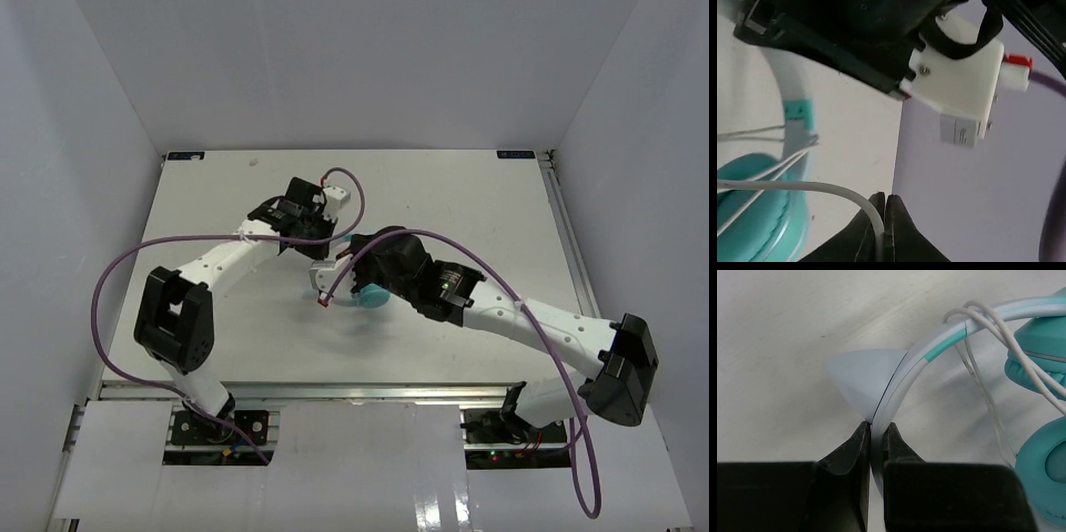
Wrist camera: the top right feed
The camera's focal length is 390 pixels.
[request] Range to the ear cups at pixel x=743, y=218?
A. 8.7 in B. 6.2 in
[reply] A. 8.7 in
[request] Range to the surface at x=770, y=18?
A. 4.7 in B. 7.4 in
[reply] B. 7.4 in
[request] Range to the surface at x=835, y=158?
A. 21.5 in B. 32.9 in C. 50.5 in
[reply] A. 21.5 in
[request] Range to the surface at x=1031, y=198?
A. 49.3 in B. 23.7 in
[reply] B. 23.7 in
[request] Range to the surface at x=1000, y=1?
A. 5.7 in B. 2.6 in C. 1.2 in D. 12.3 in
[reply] A. 5.7 in
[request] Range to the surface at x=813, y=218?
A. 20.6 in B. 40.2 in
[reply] A. 20.6 in
